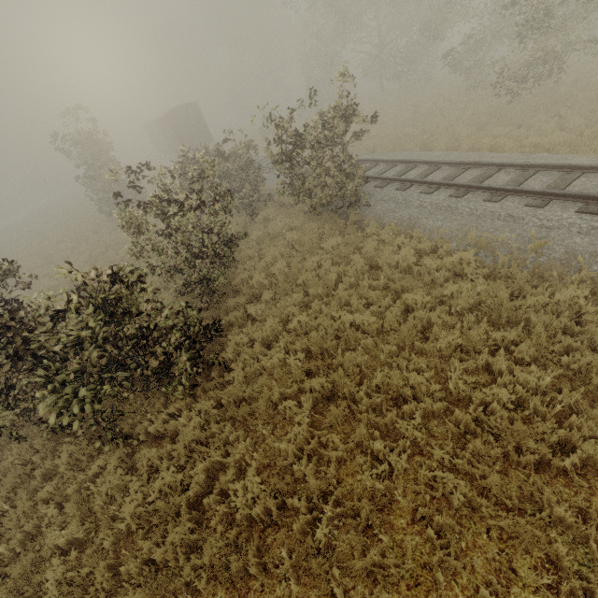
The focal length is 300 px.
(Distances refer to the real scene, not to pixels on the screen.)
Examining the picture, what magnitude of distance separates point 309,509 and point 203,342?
390 centimetres

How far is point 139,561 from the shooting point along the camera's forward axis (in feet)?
14.8

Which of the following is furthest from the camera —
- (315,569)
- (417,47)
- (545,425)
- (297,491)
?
(417,47)

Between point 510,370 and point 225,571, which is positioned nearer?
point 225,571

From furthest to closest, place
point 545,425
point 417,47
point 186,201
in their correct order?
point 417,47 → point 186,201 → point 545,425

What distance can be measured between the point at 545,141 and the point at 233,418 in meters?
14.4

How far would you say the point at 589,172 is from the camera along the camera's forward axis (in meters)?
7.68

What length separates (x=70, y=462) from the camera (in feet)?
20.3

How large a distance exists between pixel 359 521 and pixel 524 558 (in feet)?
6.23

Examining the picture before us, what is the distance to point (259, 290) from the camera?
9.26 m

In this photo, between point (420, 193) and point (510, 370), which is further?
point (420, 193)

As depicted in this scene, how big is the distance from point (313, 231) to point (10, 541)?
1034 cm

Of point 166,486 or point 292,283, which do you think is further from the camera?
point 292,283

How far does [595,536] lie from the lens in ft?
11.1

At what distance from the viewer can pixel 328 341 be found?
6.47 metres

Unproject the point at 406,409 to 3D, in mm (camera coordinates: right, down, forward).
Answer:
(1800, 1847, 4988)

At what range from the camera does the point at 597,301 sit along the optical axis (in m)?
5.54

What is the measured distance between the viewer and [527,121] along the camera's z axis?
1266 centimetres

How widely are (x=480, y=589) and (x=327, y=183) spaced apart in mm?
9747

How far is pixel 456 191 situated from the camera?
359 inches

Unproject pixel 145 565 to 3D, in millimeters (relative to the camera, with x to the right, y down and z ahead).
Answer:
(-2361, 4098, 4594)

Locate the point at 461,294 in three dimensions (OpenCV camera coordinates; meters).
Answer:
(3.49, -0.09, 6.43)

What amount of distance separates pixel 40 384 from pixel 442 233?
9839 mm
